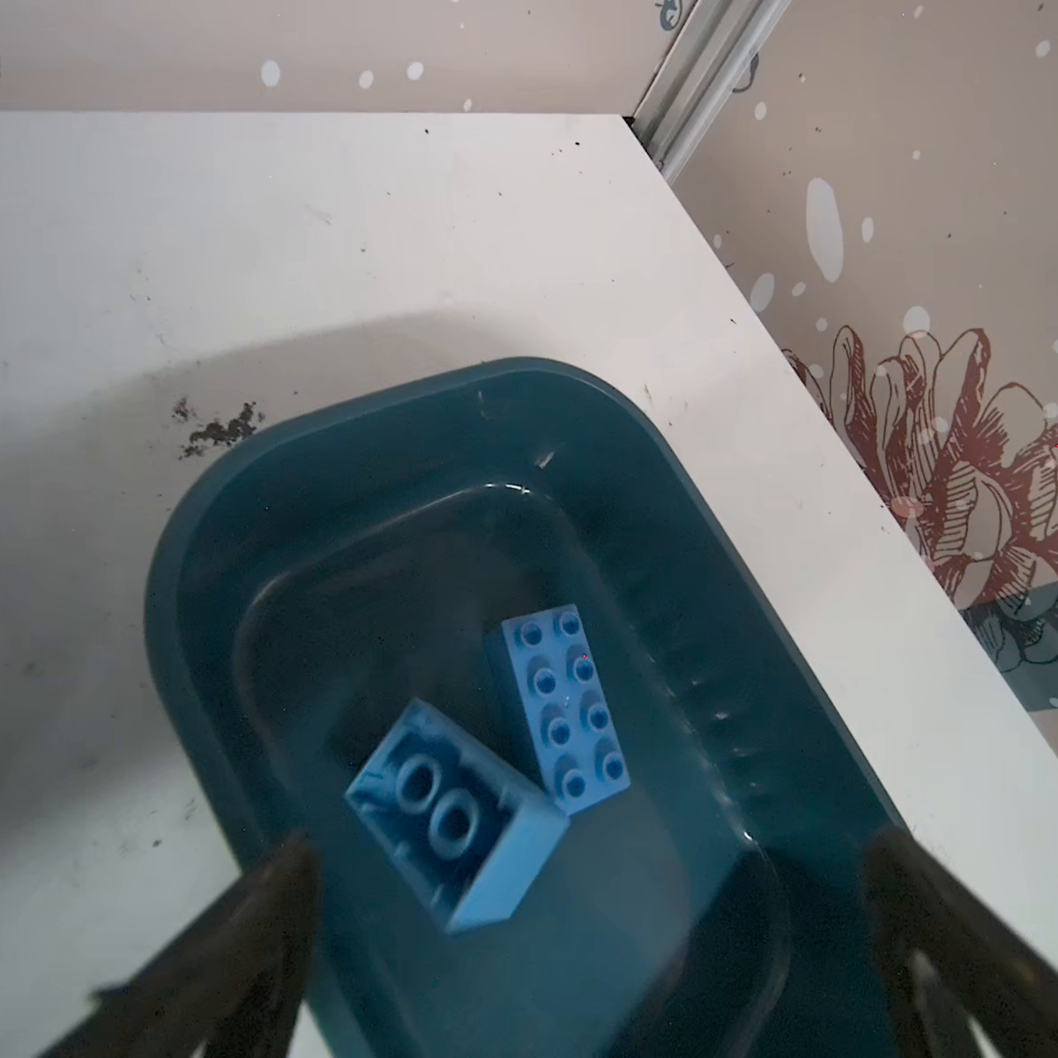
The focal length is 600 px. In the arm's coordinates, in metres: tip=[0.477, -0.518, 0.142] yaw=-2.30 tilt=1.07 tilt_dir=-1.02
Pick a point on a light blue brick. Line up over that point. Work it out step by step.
Light blue brick: at (462, 821)
Spot straight below the gripper: (443, 875)
Error right in the image ≈ 0.003 m
Error up in the image ≈ 0.012 m
Image right, in the arm's axes = (cos(yaw), sin(yaw)) = (cos(-2.30), sin(-2.30)) = (-0.666, -0.746)
Image up, in the arm's axes = (-sin(yaw), cos(yaw)) = (0.746, -0.666)
Move = error right × image right + error up × image up = 0.003 × (-0.666, -0.746) + 0.012 × (0.746, -0.666) = (0.007, -0.010) m
Target = tip + move = (0.477, -0.518) + (0.007, -0.010) = (0.484, -0.528) m
Distance to move = √(0.007² + (-0.010)²) = 0.012 m
Lined up before the move (within 0.02 m)? 0.012 < 0.02, so yes
